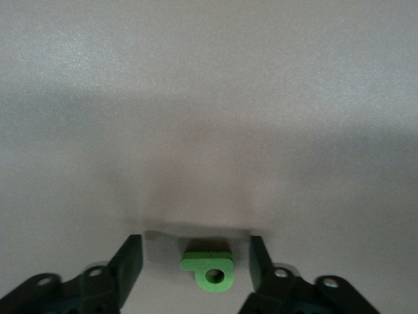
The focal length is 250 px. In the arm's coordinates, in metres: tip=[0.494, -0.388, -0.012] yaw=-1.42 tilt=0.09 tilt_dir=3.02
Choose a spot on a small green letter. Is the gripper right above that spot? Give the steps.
Small green letter: at (208, 269)
Going straight down, the gripper lands at: (195, 255)
Gap right in the picture ≈ 0.010 m
Gap up in the picture ≈ -0.002 m
Picture right, in the arm's axes = (cos(yaw), sin(yaw)) = (cos(-1.42), sin(-1.42)) = (0.150, -0.989)
Picture up, in the arm's axes = (-sin(yaw), cos(yaw)) = (0.989, 0.150)
Move = gap right × picture right + gap up × picture up = 0.010 × (0.150, -0.989) + (-0.002) × (0.989, 0.150) = (0.000, -0.010) m
Target = tip + move = (0.494, -0.388) + (0.000, -0.010) = (0.494, -0.398) m
Distance to move = √(0.000² + (-0.010)²) = 0.010 m
Lined up (within 0.02 m)? 0.010 < 0.02, so yes
